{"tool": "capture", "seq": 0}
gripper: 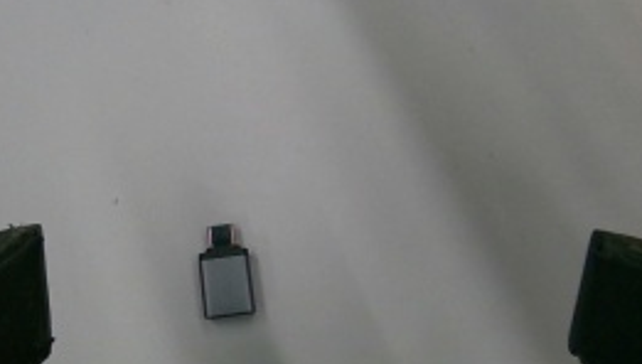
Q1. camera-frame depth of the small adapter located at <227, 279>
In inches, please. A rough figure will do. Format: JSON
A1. {"estimate_in": 6}

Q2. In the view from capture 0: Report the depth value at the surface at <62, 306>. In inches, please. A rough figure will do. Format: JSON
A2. {"estimate_in": 6}

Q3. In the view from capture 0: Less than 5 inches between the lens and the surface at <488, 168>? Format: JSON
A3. {"estimate": false}

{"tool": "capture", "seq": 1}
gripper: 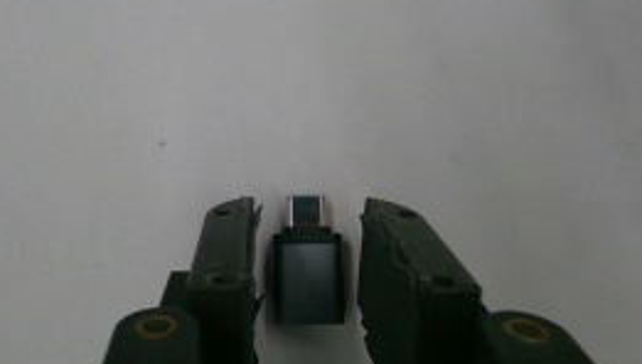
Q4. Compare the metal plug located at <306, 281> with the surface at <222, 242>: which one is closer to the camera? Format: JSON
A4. {"estimate": "surface at <222, 242>"}

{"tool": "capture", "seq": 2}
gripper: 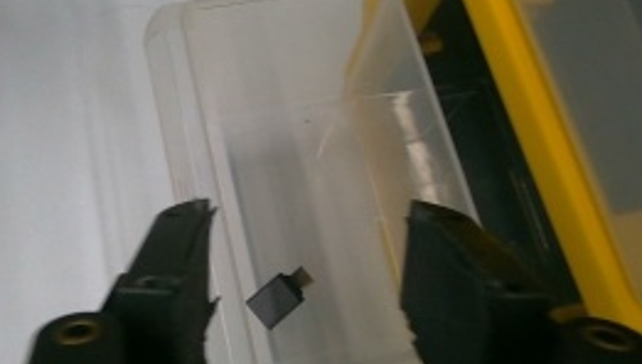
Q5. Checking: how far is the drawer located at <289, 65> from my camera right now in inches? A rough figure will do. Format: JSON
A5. {"estimate_in": 8}

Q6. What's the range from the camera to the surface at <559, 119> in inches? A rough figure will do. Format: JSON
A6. {"estimate_in": 6}

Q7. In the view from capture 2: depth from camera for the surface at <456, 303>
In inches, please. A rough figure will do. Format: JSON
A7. {"estimate_in": 3}

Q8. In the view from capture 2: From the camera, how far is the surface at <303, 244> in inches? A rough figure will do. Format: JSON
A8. {"estimate_in": 10}

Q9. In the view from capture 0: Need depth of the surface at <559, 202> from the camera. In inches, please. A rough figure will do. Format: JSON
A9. {"estimate_in": 7}

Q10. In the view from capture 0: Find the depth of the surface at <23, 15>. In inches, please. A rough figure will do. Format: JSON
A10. {"estimate_in": 7}

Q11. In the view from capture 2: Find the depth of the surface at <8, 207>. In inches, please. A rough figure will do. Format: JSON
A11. {"estimate_in": 9}

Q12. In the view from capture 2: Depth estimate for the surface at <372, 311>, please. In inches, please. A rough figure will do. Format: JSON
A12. {"estimate_in": 10}

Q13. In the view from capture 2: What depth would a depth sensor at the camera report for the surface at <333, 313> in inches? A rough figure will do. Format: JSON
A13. {"estimate_in": 9}

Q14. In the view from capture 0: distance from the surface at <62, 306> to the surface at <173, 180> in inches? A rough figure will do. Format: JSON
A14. {"estimate_in": 2}

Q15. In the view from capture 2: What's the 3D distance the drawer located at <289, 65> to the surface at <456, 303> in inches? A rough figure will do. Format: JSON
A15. {"estimate_in": 5}

